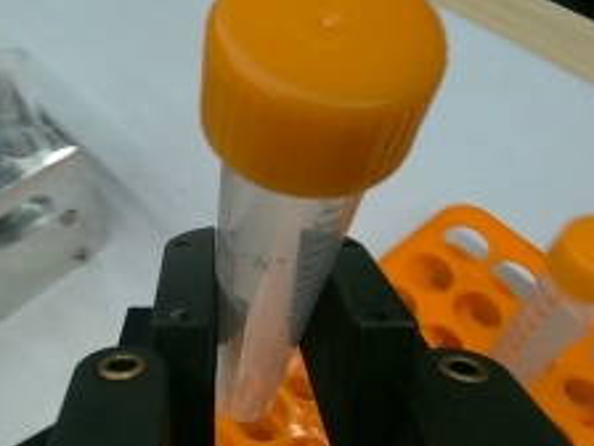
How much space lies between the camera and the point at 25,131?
227mm

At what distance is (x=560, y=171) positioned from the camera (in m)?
0.345

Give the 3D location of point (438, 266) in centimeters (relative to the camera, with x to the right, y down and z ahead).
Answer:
(5.6, 1.8, 24.4)

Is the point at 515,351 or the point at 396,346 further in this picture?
the point at 515,351

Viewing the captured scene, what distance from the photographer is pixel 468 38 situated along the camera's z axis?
41.1cm

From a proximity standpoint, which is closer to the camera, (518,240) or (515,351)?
(515,351)

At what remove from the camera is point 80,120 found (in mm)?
335

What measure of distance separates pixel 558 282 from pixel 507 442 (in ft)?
0.344

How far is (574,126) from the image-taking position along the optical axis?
0.368 metres

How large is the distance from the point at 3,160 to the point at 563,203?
28.1 cm

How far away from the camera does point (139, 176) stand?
0.314m

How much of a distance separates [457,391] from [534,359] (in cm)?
12.8

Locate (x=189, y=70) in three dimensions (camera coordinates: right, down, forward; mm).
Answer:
(-70, -99, 370)

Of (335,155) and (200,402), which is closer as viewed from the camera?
(335,155)

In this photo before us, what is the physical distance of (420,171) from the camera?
33.6 cm

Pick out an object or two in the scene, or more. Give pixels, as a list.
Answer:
- orange-capped tube (295,197)

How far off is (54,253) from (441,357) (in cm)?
22.6

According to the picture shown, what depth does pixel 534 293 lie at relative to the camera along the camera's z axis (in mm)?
168
